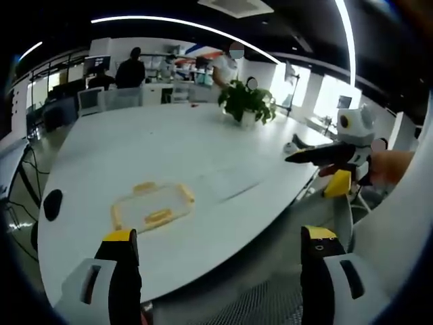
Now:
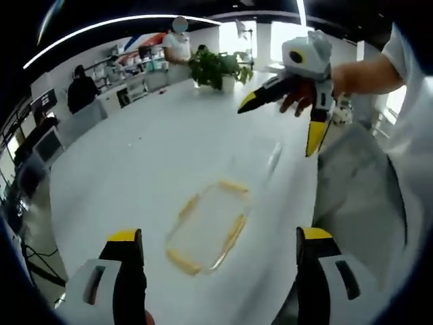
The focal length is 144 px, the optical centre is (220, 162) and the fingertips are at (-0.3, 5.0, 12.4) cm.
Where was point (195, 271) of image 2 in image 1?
[118, 227]
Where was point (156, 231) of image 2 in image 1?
[116, 192]
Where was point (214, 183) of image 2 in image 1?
[175, 184]
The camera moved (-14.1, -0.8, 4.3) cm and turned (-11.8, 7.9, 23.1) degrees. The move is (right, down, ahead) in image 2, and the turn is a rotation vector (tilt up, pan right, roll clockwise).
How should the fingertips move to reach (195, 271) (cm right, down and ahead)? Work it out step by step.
Same point in image 1: (118, 227)
Lens distortion: too large to triangulate
Estimated depth: about 18.4 cm
Right of the camera: about -4.1 cm
Down from the camera: about 18.0 cm
From the fingertips = (right, down, depth) - fingertips = (-4.1, 18.0, 18.4) - (-0.3, 5.0, 12.4) = (-3.8, 13.0, 6.0) cm
Is that point where the fingertips would close? no
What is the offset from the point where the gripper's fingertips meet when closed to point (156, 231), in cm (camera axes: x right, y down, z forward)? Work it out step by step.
Same point in image 1: (116, 192)
Lens distortion: too large to triangulate
Estimated depth: about 23.7 cm
Right of the camera: about -12.4 cm
Down from the camera: about 13.3 cm
From the fingertips = (right, down, depth) - fingertips = (-12.4, 13.3, 23.7) - (-0.3, 5.0, 12.4) = (-12.1, 8.3, 11.3) cm
Is that point where the fingertips would close? no
